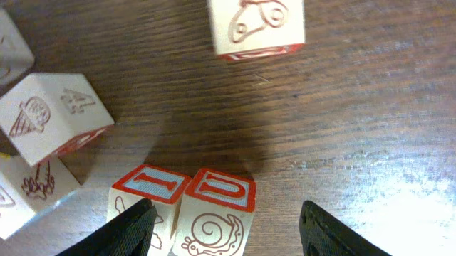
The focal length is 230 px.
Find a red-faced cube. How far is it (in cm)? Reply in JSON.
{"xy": [217, 207], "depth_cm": 9.2}
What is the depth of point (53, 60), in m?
0.123
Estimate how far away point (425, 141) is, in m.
0.104
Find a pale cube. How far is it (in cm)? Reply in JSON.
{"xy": [54, 114], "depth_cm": 9.5}
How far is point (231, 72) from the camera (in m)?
0.111
